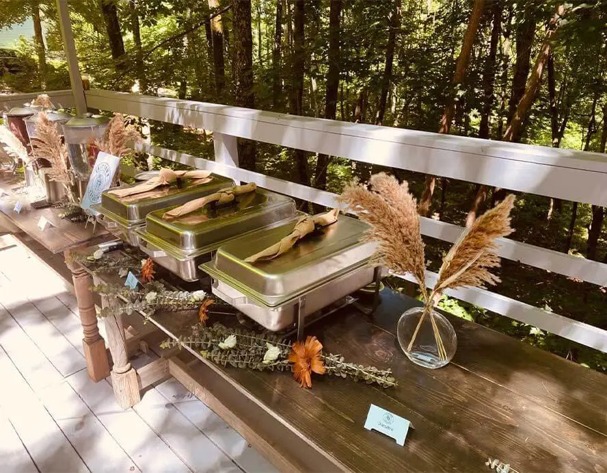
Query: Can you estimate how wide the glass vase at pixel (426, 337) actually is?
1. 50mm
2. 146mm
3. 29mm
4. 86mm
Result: 2.
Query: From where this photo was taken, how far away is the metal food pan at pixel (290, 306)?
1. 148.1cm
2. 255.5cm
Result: 1.
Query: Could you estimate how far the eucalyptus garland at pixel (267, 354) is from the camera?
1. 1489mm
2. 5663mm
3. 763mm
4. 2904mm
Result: 1.
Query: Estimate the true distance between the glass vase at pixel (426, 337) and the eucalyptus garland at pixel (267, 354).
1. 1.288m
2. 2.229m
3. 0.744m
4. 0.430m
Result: 4.
